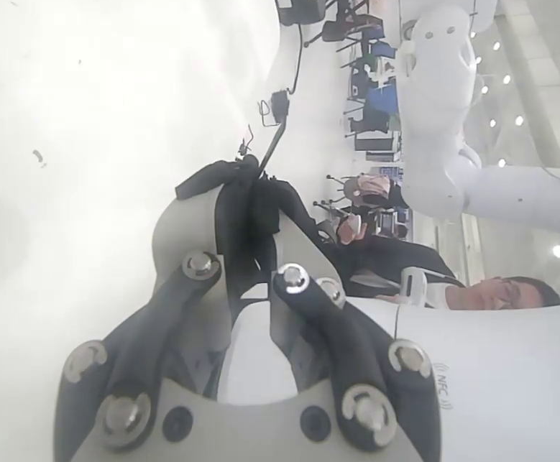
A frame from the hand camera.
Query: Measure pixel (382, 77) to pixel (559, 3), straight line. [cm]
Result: approx 237.2 cm
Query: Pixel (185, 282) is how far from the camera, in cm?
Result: 8.8 cm or so.
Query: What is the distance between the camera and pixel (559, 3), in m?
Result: 4.400 m.
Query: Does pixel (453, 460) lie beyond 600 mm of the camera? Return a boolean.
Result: False
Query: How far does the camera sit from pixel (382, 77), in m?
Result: Close to 5.133 m.
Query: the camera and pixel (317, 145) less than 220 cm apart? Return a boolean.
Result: False
